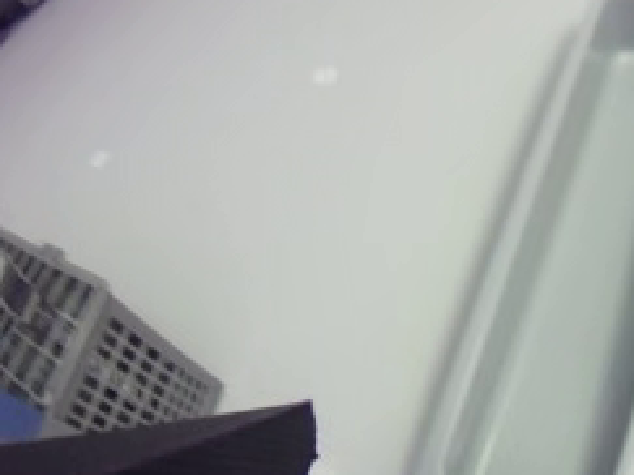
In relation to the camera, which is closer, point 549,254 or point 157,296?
point 549,254

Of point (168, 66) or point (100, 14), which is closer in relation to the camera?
point (168, 66)

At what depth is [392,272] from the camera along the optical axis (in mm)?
348

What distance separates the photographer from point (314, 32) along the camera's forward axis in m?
0.534

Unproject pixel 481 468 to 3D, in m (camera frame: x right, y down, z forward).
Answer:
(0.074, 0.111, 0.261)

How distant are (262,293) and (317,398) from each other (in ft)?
0.277

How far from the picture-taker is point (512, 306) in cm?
27.9

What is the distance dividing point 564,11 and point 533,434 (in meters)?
0.343

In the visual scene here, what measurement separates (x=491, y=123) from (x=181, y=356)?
0.816ft

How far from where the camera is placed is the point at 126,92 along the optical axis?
0.608m

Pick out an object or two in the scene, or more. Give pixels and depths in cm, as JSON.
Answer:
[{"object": "organizer", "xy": [575, 270], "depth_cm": 30.0}]

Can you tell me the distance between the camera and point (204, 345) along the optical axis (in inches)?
14.66

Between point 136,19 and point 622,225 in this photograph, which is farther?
point 136,19

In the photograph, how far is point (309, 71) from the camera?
0.497 metres

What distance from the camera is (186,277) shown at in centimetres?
41.3

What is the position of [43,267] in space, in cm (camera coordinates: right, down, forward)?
(-14.7, 1.3, 29.0)

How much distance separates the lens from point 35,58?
81.5cm

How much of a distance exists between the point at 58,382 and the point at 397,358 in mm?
177
